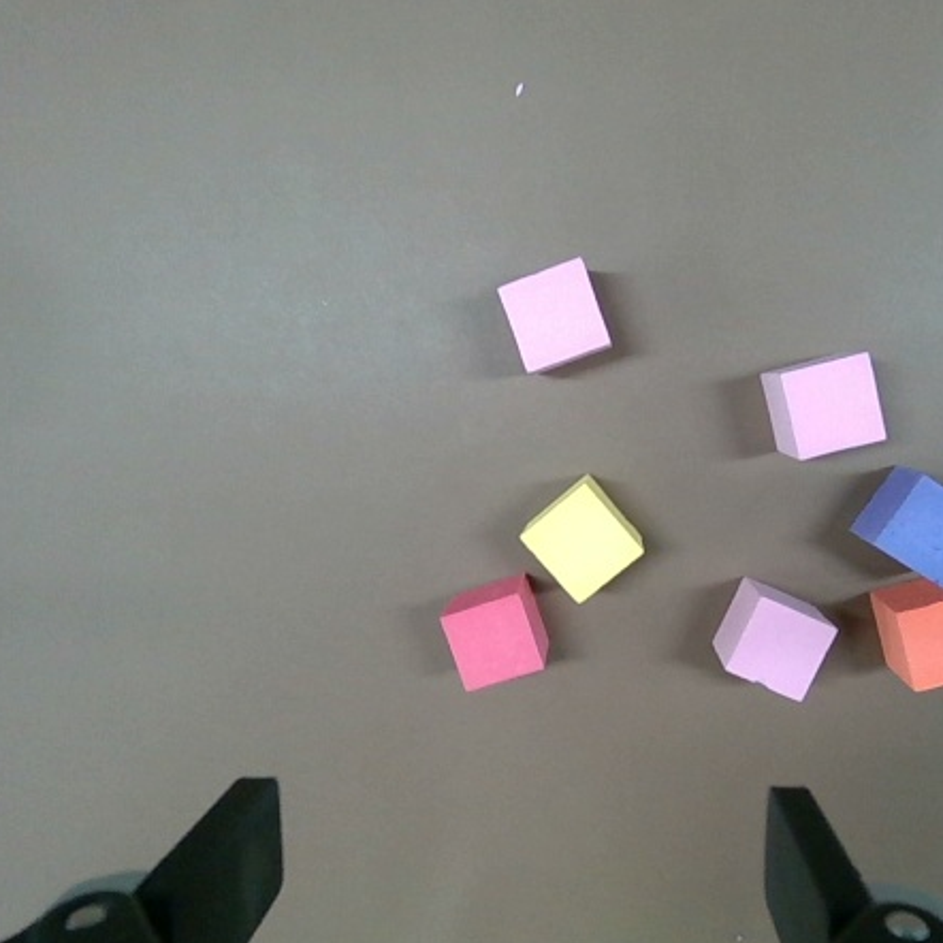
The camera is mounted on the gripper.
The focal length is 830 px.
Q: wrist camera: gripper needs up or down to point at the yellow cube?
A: up
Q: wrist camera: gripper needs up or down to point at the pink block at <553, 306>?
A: up
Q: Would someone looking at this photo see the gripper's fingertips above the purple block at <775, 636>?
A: no
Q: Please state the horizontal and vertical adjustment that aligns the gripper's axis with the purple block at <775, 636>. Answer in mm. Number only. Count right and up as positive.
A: (149, -58)
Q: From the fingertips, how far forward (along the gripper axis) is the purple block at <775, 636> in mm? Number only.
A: 413
